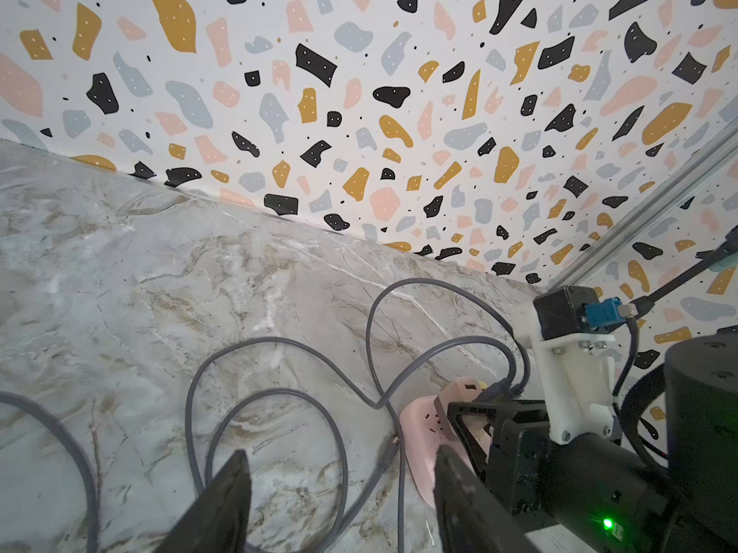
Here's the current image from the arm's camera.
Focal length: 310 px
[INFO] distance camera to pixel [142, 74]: 35.9cm
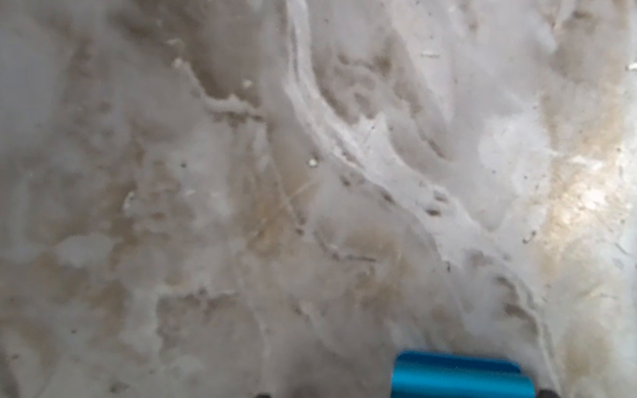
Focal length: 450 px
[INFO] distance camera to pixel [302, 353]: 10.2cm
